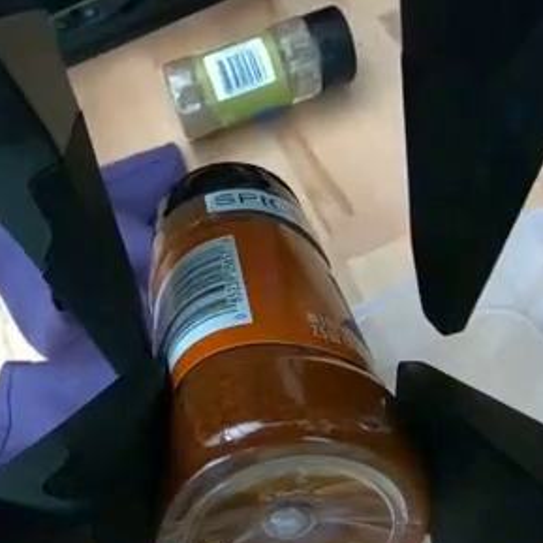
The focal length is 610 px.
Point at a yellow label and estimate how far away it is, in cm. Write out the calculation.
Pixel: (258, 66)
Opposite edges: (204, 93), (285, 67)
Apparent size = √((285 - 204)² + (93 - 67)²) = 85 px
True size ≈ 4.4 cm
Depth = focal length × true size / apparent size = 610 × 4.4 / 85 = 31.6 cm
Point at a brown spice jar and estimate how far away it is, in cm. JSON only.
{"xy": [262, 408], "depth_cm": 7.9}
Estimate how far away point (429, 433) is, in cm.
8.6
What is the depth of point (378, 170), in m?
0.336
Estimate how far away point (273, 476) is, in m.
0.077
